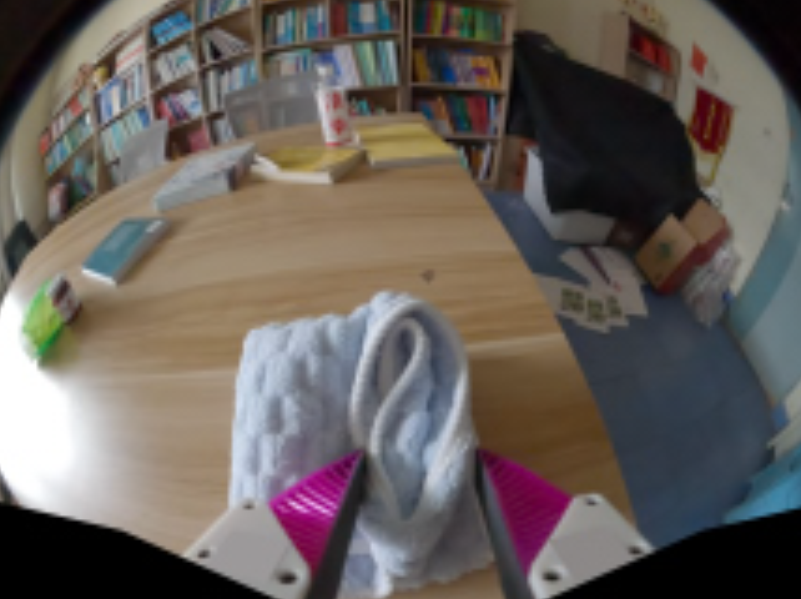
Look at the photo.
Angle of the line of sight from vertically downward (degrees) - 45 deg
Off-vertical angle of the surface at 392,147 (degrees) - 90 deg
